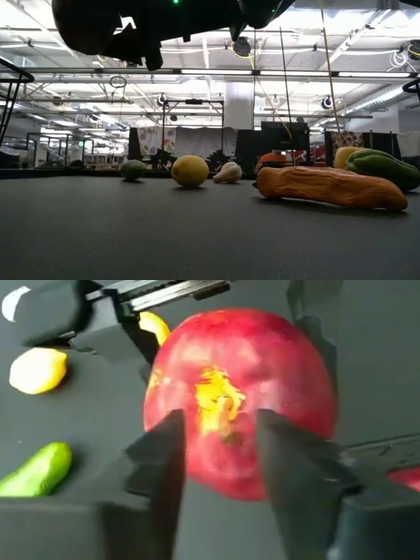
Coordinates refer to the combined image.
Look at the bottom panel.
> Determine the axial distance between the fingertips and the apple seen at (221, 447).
~0.9 centimeters.
